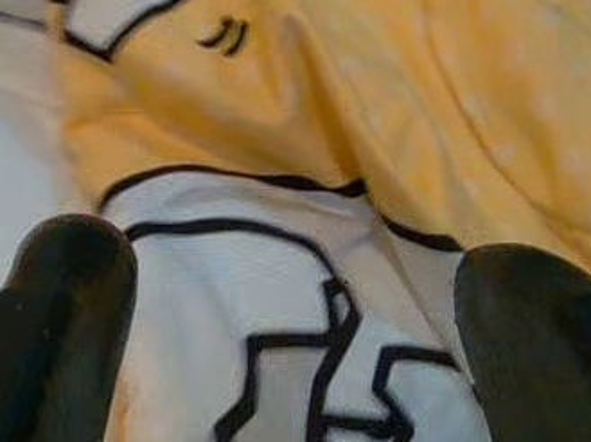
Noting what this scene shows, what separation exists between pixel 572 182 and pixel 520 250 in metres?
0.21

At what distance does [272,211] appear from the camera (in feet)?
0.83

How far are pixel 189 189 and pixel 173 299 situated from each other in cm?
4.7

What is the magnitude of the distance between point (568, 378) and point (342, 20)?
0.27 meters

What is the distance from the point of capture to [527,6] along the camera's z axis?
1.094ft

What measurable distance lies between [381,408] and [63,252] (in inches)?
6.40

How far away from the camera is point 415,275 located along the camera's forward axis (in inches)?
10.19

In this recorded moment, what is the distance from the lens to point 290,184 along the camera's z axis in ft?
0.87

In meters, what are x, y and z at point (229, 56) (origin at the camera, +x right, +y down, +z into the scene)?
(-0.025, -0.061, 0.271)

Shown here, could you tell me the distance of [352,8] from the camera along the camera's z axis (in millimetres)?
337

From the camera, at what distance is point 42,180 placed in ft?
0.88

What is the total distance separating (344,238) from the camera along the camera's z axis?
0.26 metres

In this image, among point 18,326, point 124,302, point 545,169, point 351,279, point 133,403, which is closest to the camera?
point 18,326

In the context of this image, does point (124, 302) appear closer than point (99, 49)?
Yes

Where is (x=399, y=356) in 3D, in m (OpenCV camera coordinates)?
(0.033, 0.044, 0.242)

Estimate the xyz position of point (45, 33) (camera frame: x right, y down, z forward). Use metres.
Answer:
(-0.116, -0.087, 0.329)

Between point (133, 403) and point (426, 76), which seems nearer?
point (133, 403)

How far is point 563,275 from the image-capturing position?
0.302ft

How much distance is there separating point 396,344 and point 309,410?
0.04m

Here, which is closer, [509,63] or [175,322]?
[175,322]

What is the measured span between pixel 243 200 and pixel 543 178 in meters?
0.13

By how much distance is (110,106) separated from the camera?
276 millimetres

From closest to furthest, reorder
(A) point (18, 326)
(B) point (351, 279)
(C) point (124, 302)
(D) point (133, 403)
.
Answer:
(A) point (18, 326) → (C) point (124, 302) → (D) point (133, 403) → (B) point (351, 279)
